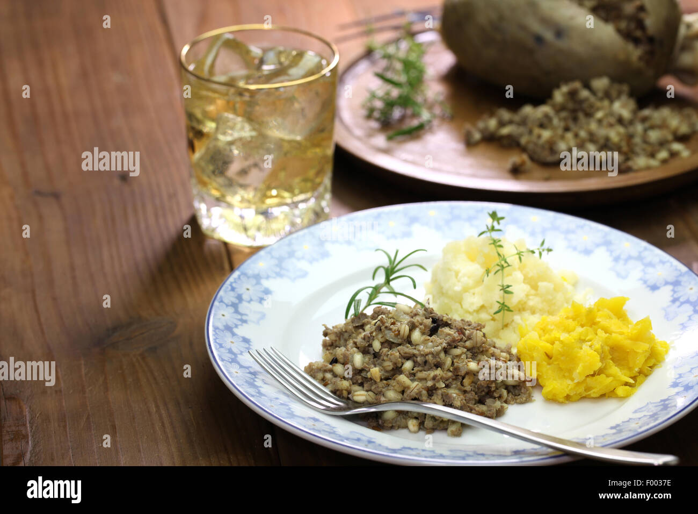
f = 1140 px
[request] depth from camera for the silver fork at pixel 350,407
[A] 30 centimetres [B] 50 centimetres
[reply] [B]
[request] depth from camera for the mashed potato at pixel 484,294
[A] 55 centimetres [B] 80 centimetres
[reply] [A]
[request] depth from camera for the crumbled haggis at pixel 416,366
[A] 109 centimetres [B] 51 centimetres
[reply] [B]
